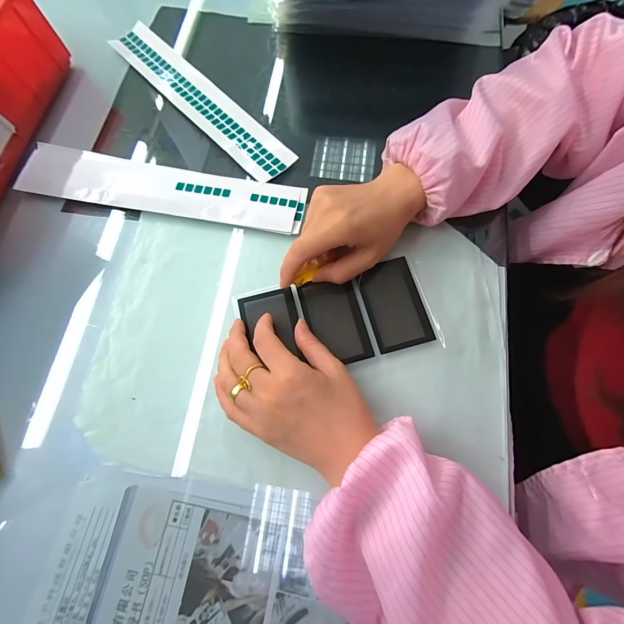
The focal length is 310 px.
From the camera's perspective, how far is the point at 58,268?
0.332 metres

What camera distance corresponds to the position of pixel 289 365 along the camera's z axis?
22.8 centimetres

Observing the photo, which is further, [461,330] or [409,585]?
[461,330]

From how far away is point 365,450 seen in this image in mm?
202

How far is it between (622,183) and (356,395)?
25.4 centimetres

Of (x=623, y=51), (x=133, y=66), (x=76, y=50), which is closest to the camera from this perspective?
(x=623, y=51)

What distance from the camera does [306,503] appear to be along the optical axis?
25.7 centimetres

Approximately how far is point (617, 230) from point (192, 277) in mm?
357

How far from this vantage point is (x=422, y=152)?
0.863 feet

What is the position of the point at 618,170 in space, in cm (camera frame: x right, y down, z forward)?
(23.1, -10.6, 23.2)

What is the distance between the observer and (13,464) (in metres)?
0.269

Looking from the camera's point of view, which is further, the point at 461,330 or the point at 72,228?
the point at 72,228

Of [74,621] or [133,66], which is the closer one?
[74,621]

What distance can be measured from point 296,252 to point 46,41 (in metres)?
0.407

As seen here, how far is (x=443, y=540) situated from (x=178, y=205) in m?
0.356

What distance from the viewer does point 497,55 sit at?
0.386 meters

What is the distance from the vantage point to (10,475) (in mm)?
266

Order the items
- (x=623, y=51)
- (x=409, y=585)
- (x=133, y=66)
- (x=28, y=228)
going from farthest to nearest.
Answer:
(x=133, y=66) → (x=28, y=228) → (x=623, y=51) → (x=409, y=585)

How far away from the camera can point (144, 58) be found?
1.296 feet

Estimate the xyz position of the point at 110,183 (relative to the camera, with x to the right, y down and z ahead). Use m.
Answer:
(-0.214, -0.137, 0.335)

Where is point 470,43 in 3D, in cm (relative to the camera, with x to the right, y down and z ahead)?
(19.4, -33.0, 37.9)

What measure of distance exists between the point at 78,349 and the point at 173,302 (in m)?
0.094

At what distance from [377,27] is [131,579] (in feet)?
1.977
